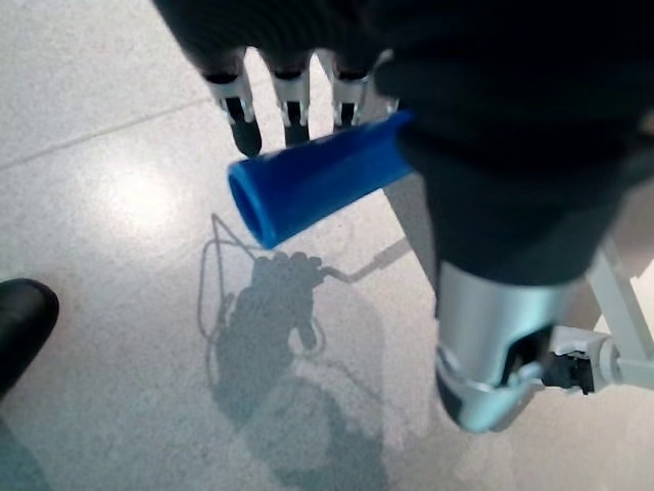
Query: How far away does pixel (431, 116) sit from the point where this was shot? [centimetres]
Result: 6.5 cm
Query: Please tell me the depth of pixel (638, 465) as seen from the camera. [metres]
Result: 0.670 m
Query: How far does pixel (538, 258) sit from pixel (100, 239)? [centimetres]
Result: 40.9 cm
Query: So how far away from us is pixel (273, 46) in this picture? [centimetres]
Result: 8.2 cm
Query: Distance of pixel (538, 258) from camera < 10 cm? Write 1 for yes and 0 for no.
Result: 1
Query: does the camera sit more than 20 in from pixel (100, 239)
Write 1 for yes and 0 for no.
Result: 0
